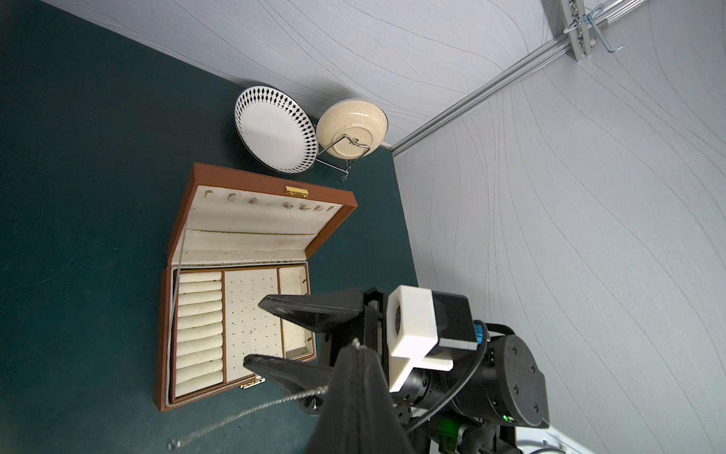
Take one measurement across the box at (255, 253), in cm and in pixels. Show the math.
True size ≈ 28.5 cm
Edges: (224, 390), (273, 178)
Size in the image = √((273 - 224)² + (390 - 178)²) = 218 px
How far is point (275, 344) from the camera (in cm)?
41.6
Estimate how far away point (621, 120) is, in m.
0.549
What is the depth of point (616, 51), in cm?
56.3
